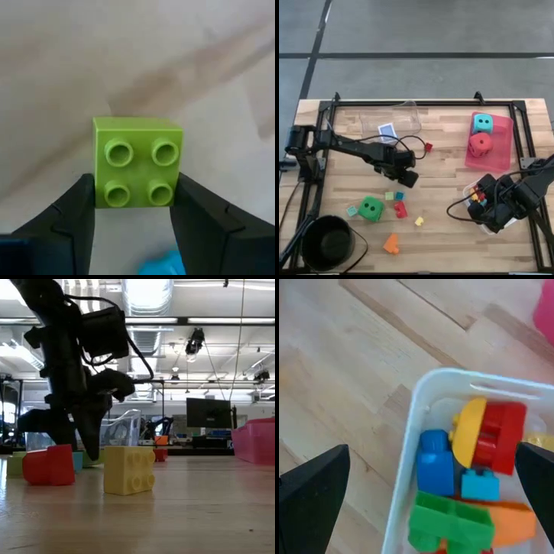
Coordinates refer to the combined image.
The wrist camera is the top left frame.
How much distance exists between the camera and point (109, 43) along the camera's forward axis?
93 mm

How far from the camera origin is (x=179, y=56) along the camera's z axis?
0.107m

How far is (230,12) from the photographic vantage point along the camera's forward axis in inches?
4.32

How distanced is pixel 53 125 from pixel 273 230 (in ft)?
0.254

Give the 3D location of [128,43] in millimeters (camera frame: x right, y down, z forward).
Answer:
(-4, -37, 96)

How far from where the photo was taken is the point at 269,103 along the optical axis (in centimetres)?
13.3

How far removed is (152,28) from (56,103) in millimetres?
48

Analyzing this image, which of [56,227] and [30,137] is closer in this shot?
[56,227]

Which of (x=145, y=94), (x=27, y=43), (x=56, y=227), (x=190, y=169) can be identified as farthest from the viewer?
(x=190, y=169)

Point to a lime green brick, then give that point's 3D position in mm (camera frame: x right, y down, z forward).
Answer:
(137, 161), at (0, 9, 89)

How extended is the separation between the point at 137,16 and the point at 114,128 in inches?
1.74

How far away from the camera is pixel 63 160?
0.326 feet

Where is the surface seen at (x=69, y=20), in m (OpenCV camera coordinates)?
(-0.024, -0.042, 0.086)

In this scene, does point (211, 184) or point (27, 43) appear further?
point (211, 184)

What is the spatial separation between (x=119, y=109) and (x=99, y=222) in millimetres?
54

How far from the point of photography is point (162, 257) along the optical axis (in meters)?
0.137

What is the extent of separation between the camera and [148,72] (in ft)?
0.338

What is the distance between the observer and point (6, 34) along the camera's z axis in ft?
0.259
